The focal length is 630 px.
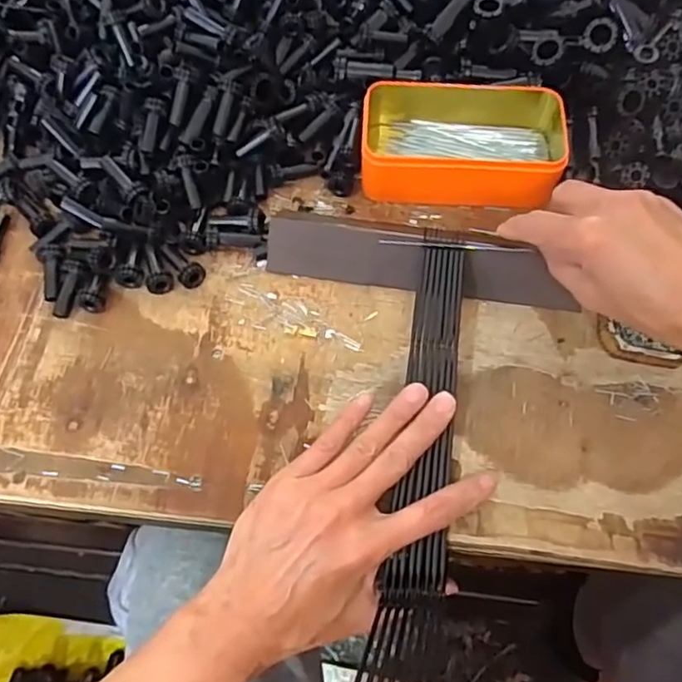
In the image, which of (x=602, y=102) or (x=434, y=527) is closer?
(x=434, y=527)

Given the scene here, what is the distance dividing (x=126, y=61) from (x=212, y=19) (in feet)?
0.233

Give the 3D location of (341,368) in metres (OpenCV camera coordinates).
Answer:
(0.001, 0.017, 0.415)

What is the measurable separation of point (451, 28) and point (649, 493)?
1.197ft

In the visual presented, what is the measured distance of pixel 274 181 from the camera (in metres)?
0.466

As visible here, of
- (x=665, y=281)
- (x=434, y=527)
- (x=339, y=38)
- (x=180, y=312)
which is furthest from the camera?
(x=339, y=38)

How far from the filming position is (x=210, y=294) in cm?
43.9

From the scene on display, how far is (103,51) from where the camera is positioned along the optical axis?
1.506ft

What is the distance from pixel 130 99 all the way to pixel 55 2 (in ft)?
0.338

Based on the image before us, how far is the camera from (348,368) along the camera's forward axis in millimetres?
415

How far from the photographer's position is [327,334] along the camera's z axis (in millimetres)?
423

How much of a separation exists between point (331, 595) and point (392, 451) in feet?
0.276

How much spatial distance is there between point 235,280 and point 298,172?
0.097 meters

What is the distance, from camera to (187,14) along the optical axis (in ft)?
1.485

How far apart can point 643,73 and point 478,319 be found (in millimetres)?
229

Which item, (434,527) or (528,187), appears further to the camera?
(528,187)

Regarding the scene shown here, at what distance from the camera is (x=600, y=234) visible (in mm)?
333

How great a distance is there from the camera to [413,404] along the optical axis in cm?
37.8

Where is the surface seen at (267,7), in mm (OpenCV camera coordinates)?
(-56, -253, 472)

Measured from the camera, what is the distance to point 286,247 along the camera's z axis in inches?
17.13

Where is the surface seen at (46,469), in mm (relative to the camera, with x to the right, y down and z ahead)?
(-176, 77, 392)

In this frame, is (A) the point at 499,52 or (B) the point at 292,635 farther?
(A) the point at 499,52

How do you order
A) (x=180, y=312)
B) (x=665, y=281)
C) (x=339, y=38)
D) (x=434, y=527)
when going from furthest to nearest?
(x=339, y=38), (x=180, y=312), (x=434, y=527), (x=665, y=281)
